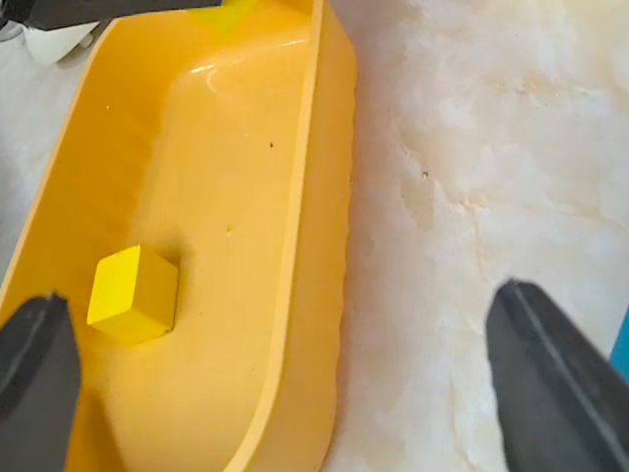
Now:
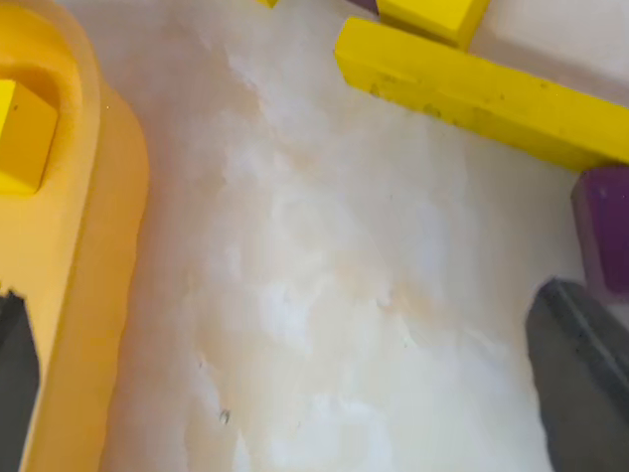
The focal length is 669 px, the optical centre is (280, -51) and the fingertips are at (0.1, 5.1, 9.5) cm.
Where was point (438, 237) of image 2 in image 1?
[550, 47]
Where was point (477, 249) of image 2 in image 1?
[577, 46]
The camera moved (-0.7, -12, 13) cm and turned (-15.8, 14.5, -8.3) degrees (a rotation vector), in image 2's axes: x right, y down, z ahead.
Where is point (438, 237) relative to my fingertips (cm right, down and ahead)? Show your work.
Same point in image 1: (550, 47)
Lens distortion: small
With the camera's turn undone = (550, 47) rotated by (15.8, -14.5, 8.3) degrees = (364, -116)
Disparity in y = -116 - 237 = -353 px
Pixels from centre = -116 - (-51) = -65 px
Depth = (focal length * move down - pixels from centre * move ahead) / disparity = (669 * (-12) - (-65) * 13) / (-353) = (-8028 - (-845)) / (-353) = -7183 / (-353) = 20.3 cm
Right of the camera: about 4.8 cm
Down from the camera: about 8.2 cm
From the fingertips = (right, down, depth) - fingertips = (4.8, 8.2, 20.3) - (0.1, 5.1, 9.5) = (4.7, 3.1, 10.8) cm
Would closing now pinch that exact spot? no
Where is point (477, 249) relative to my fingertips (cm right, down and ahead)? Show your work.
Same point in image 1: (577, 46)
Lens distortion: small
With the camera's turn undone = (577, 46) rotated by (15.8, -14.5, 8.3) degrees = (387, -113)
Disparity in y = -113 - 249 = -362 px
Pixels from centre = -113 - (-51) = -62 px
Depth = (focal length * move down - pixels from centre * move ahead) / disparity = (669 * (-12) - (-62) * 13) / (-362) = (-8028 - (-806)) / (-362) = -7222 / (-362) = 20.0 cm
Right of the camera: about 5.9 cm
Down from the camera: about 8.4 cm
From the fingertips = (right, down, depth) - fingertips = (5.9, 8.4, 20.0) - (0.1, 5.1, 9.5) = (5.8, 3.3, 10.5) cm
Would closing now pinch that exact spot? no
